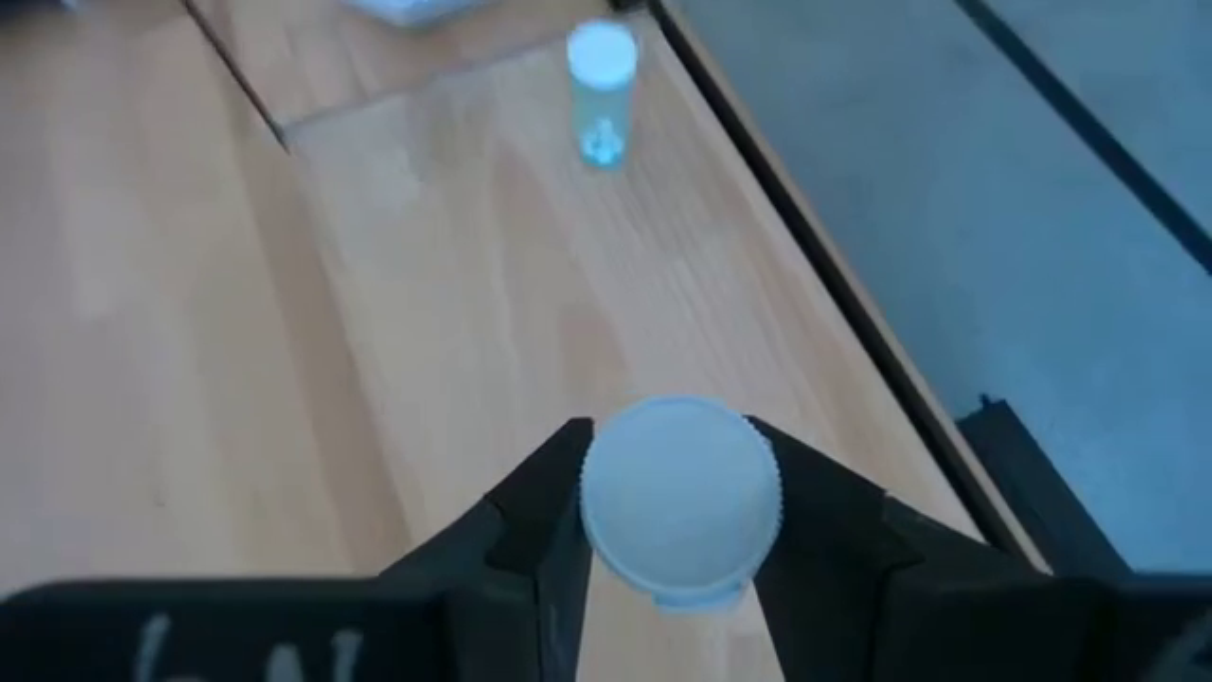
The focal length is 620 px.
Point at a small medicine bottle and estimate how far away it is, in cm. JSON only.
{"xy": [680, 497], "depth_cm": 8.0}
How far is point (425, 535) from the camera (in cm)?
23.1
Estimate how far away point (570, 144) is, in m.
0.295
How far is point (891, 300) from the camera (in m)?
1.223
